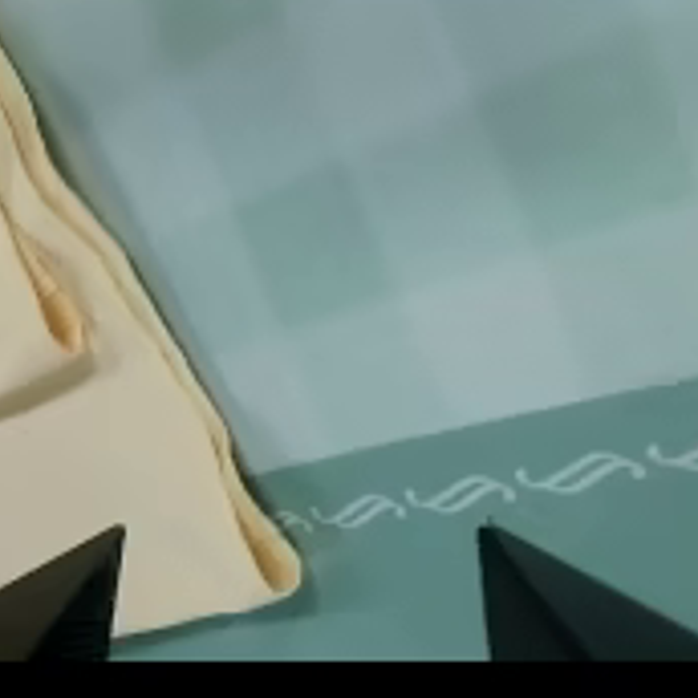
Measured from the camera, point (322, 428) sits behind point (691, 578) by 4.3 centimeters.
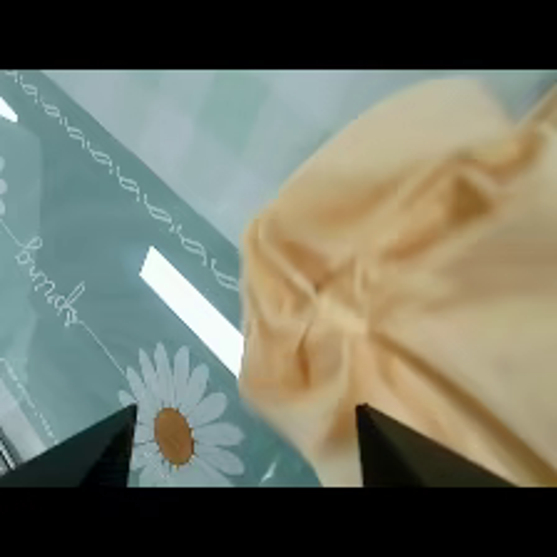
Measured from the camera, point (78, 374) sits behind point (344, 322) by 18.9 centimeters.
